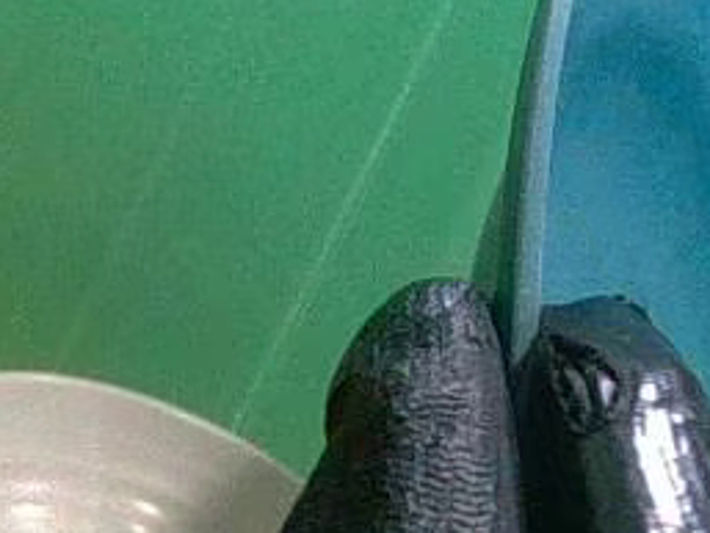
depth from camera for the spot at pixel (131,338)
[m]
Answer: Approximately 0.513 metres.
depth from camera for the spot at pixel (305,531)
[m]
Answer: Approximately 0.067 metres.
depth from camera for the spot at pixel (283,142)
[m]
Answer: Approximately 0.499 metres.
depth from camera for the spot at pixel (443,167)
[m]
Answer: Approximately 0.520 metres.
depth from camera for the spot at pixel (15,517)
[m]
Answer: Approximately 0.395 metres.
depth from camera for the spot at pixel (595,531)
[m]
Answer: Approximately 0.065 metres.
